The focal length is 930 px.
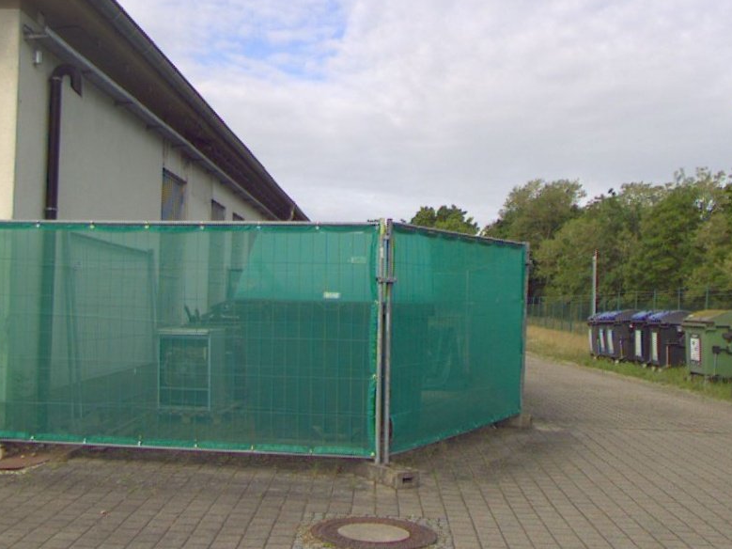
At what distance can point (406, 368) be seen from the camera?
8.13 metres

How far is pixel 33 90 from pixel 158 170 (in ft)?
16.9

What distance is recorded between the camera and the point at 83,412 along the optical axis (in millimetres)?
8972

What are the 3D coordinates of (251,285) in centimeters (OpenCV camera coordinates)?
(-95, 8, 751)

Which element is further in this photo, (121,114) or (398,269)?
(121,114)

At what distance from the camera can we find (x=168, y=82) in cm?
1191

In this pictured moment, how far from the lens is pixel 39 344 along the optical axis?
7.64 metres

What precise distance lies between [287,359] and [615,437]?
13.2 ft

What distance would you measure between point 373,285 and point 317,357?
3.09 feet

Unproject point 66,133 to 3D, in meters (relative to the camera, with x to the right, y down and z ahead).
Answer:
(-3.09, -1.39, 9.28)

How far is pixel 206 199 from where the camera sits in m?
17.3

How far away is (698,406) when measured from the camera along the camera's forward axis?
13.2 meters

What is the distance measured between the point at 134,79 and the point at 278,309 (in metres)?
4.97

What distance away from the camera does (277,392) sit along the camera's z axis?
8701 millimetres

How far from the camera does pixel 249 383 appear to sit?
339 inches

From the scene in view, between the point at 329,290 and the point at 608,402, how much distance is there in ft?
21.7

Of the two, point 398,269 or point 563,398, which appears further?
point 563,398

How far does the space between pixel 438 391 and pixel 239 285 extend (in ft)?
6.86

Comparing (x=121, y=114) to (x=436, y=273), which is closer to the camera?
(x=436, y=273)

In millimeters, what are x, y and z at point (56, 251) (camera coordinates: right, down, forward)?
(-3119, -226, 9053)

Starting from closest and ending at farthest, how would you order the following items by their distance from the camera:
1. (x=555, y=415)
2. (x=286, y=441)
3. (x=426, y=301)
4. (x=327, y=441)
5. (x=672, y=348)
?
(x=286, y=441)
(x=426, y=301)
(x=327, y=441)
(x=555, y=415)
(x=672, y=348)

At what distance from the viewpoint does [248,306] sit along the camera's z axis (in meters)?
7.97

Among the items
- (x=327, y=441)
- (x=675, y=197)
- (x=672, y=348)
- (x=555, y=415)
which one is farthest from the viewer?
(x=675, y=197)
